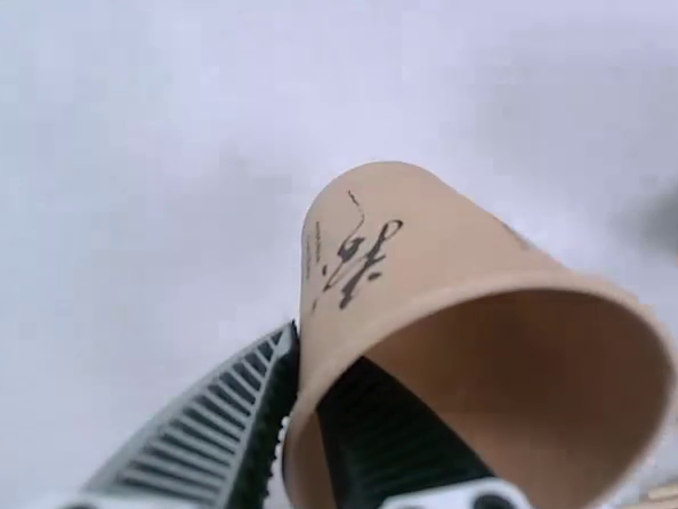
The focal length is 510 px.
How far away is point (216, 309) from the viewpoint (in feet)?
1.091

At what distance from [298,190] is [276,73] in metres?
0.078

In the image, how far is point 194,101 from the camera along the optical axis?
347 mm

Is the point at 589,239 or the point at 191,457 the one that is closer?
the point at 191,457

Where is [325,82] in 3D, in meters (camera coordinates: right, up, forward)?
(-0.008, 0.108, 0.323)

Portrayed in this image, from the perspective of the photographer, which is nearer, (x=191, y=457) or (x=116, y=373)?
(x=191, y=457)

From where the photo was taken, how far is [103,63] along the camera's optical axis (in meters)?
0.361

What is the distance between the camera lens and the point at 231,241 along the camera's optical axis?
333mm

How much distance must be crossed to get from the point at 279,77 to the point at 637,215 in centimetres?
22.4

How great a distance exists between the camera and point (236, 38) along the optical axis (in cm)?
34.0

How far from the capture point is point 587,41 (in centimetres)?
28.4

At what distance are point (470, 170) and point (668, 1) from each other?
0.133 metres

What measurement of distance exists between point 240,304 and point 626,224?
0.225 meters

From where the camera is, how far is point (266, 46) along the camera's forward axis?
0.334m

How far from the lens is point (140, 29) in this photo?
35.8 centimetres

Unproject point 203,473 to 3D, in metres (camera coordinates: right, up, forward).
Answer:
(-0.022, -0.036, 0.085)

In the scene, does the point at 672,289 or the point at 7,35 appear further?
the point at 7,35

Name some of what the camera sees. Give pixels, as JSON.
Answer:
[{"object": "brown paper cup", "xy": [465, 330]}]
